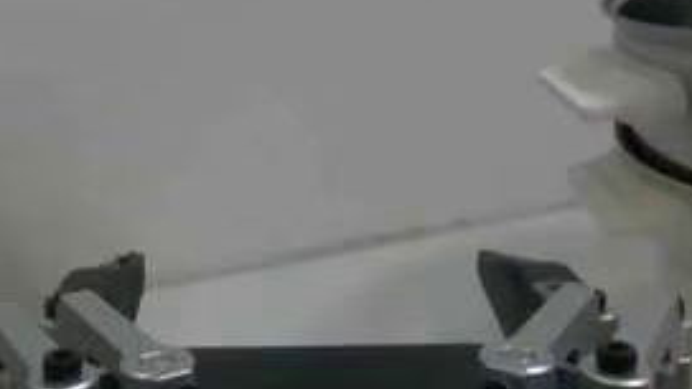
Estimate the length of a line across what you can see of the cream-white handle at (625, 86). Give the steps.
Physical size ≈ 6.8 cm
Edge pixels: (542, 81), (682, 90)
Size in pixels = √((682 - 542)² + (90 - 81)²) = 140 px
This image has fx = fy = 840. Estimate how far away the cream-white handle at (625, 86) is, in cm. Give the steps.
Distance = focal length × physical size / size in pixels = 840 × 6.8 / 140 = 40.8 cm
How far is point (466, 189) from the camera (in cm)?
74.6
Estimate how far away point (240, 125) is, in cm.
74.7
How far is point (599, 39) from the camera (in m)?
0.709
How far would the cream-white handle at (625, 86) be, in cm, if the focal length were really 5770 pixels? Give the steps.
Distance = focal length × physical size / size in pixels = 5770 × 6.8 / 140 = 280.3 cm
